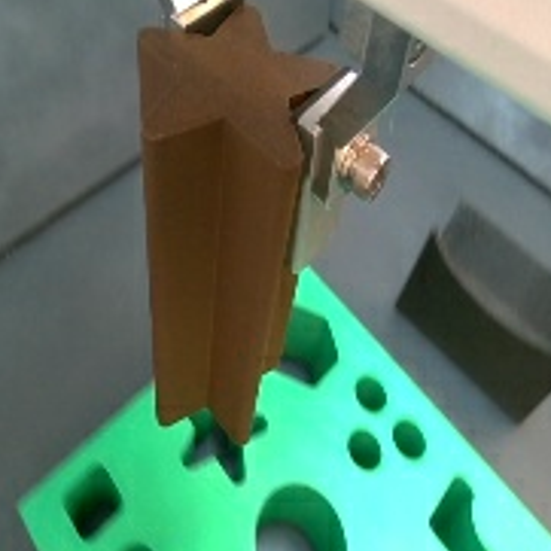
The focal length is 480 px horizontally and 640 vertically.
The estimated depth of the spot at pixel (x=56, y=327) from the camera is 352 millimeters.
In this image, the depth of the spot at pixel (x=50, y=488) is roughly 249 millimeters.
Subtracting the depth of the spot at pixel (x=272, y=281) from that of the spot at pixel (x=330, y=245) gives 331 millimeters.
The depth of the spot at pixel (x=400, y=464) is 303 millimeters.
